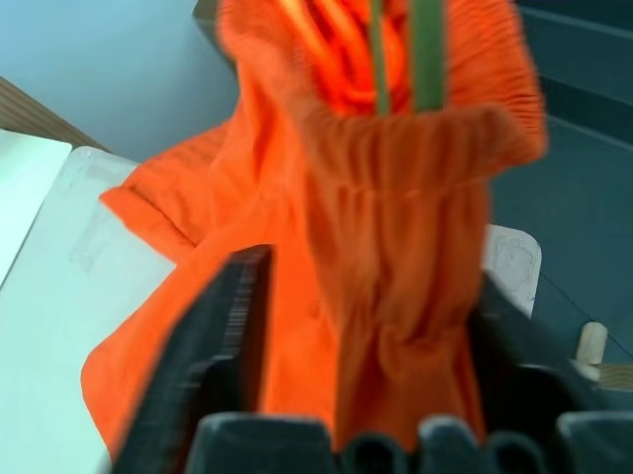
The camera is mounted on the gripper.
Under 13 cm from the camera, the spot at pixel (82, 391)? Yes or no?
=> No.
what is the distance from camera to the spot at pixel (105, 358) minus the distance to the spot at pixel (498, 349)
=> 20 cm.
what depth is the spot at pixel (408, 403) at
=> 7 cm.
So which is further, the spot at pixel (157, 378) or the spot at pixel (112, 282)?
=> The spot at pixel (112, 282).
